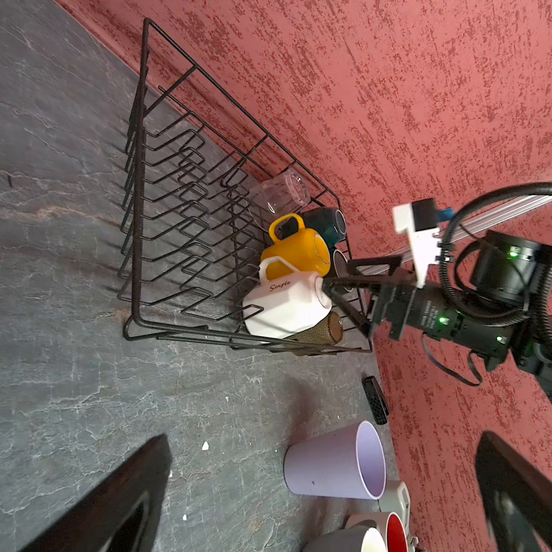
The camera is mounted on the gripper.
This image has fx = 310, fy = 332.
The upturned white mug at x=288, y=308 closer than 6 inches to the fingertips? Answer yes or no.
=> no
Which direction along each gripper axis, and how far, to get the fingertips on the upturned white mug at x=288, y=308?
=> left 1.6 inches, down 5.4 inches and forward 11.5 inches
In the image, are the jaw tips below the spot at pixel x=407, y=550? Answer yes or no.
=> no
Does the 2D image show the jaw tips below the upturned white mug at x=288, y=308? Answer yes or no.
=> yes
